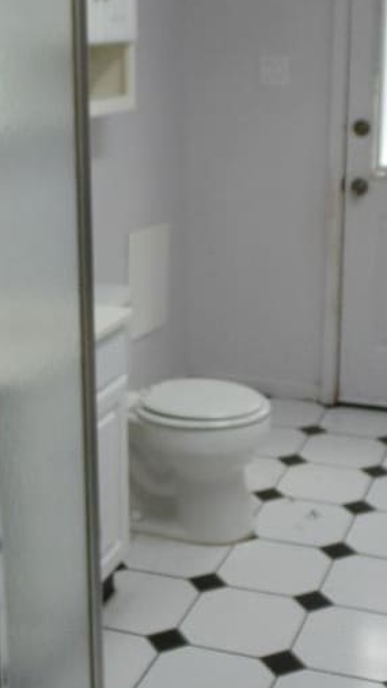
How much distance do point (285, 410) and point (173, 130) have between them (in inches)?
50.6

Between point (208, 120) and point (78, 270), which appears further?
point (208, 120)

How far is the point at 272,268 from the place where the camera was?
4.63 meters

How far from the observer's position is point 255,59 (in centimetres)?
441

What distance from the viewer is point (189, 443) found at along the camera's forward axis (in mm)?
3298

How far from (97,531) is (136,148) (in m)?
2.25

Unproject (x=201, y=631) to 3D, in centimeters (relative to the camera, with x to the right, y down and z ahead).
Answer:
(2, 79, 304)

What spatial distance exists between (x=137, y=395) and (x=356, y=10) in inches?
71.8

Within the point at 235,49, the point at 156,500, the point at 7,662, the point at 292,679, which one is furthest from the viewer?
the point at 235,49

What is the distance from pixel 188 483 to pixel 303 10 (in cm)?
203

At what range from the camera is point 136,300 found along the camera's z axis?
13.8 feet

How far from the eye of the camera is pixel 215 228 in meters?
4.66

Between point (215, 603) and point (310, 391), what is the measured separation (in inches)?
67.6

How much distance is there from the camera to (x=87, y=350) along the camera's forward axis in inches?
78.9

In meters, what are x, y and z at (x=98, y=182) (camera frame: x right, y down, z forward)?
(-0.34, -0.57, 3.77)

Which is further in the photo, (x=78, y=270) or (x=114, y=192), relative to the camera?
(x=114, y=192)

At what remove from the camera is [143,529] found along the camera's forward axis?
3.60 m

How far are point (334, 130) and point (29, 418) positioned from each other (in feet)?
9.35

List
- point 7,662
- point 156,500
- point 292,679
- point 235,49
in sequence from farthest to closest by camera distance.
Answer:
point 235,49 → point 156,500 → point 292,679 → point 7,662

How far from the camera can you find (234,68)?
175 inches

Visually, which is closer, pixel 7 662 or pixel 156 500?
pixel 7 662

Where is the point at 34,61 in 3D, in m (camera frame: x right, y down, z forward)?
(-0.26, -0.45, 1.70)

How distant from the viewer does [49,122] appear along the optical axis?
1778 mm
